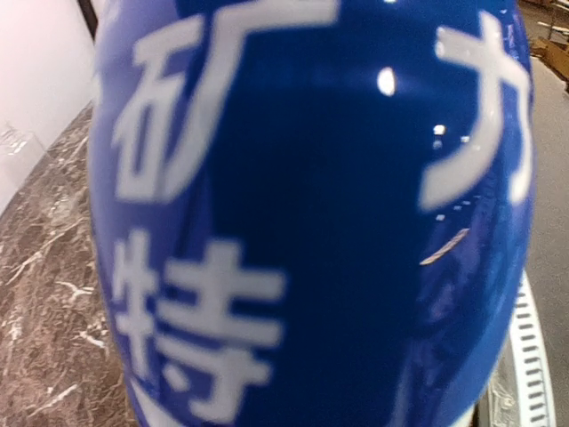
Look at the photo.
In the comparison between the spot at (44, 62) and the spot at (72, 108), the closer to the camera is the spot at (44, 62).
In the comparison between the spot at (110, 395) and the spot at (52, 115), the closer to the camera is the spot at (110, 395).
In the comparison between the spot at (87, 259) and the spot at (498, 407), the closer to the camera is the spot at (498, 407).
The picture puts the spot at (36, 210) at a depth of 16.4 inches.
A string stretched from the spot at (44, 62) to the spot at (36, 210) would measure 16.4 inches.
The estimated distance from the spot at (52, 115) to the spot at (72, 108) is 3.0 inches.
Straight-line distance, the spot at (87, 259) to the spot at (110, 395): 7.0 inches.
